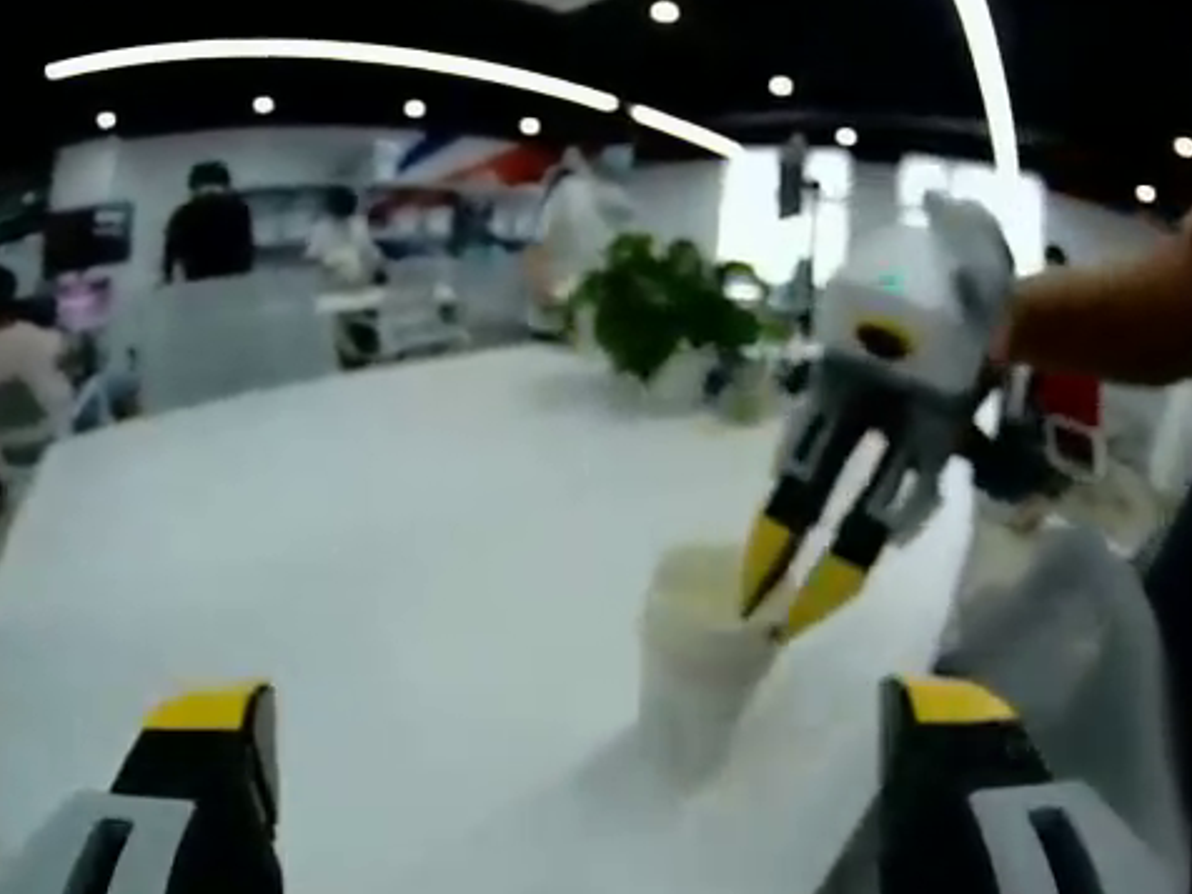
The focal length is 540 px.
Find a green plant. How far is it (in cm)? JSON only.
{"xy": [654, 301], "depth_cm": 80.3}
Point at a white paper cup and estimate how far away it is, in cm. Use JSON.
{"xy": [704, 657], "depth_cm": 22.7}
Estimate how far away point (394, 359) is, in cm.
281.6
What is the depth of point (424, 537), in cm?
50.7
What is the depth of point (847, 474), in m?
0.686
